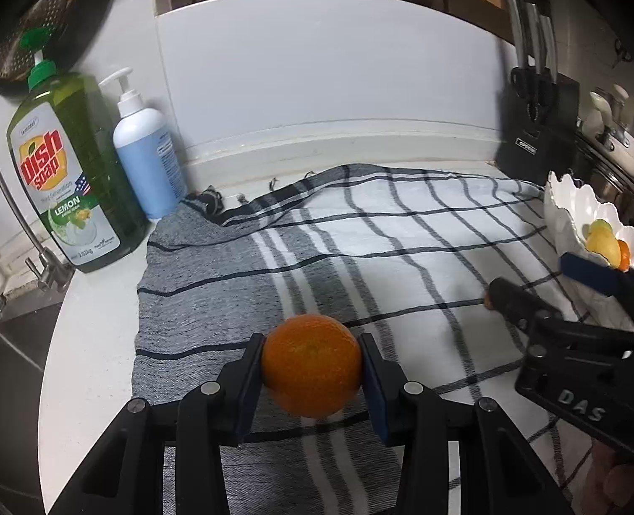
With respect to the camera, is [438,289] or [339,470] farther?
[438,289]

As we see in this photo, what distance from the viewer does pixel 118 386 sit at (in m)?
0.135

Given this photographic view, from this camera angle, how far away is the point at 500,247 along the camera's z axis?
222mm

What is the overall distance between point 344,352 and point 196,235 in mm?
188

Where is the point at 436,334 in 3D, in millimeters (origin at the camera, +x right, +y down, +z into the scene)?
(84, 53, 162)

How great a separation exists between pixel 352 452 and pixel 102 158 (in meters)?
0.310

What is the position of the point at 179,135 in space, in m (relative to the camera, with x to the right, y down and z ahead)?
(-0.169, -0.154, 0.262)

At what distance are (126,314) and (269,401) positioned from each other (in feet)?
0.510

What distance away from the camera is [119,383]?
5.39 inches

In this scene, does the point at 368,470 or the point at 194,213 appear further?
the point at 194,213

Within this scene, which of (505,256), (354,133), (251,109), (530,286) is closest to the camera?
(530,286)

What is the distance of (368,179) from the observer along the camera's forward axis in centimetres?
29.0

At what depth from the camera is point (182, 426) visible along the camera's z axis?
0.171 ft

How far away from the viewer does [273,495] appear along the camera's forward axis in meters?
0.093

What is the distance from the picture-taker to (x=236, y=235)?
235 mm

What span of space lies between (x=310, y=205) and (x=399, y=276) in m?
0.122

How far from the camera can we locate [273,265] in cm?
21.3

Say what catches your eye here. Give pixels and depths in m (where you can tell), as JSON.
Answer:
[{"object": "black knife block", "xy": [536, 127]}, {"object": "checked cloth", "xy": [398, 249], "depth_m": 0.222}, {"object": "sink tap", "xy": [44, 256]}, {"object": "blue pump bottle", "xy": [145, 157], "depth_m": 0.202}, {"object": "green dish soap bottle", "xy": [68, 169]}]
